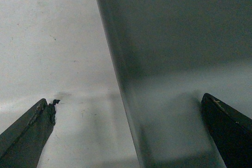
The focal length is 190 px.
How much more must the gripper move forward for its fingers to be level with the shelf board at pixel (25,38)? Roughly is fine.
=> ~2 in
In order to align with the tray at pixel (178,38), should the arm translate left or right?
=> right
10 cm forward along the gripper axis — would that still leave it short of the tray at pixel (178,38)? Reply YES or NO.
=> NO
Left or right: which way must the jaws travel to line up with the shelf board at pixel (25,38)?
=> left
